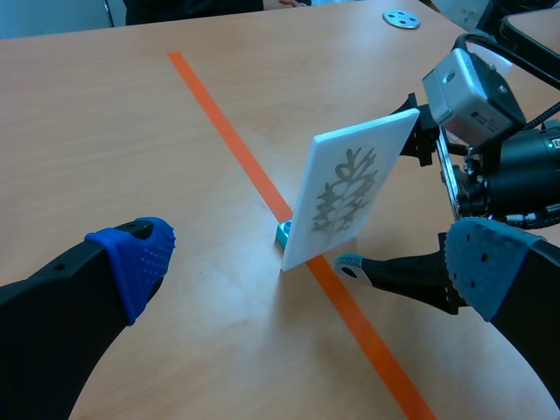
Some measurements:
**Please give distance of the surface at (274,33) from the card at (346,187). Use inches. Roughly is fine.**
Around 17 inches.

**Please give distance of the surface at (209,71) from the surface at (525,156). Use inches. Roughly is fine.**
Around 16 inches.

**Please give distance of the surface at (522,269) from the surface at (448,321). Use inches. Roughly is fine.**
Around 10 inches.

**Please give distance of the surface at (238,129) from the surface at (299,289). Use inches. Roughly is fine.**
Around 8 inches.

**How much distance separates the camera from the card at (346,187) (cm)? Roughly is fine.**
Roughly 25 centimeters.

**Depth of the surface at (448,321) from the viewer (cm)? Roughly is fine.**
That's 31 centimeters.

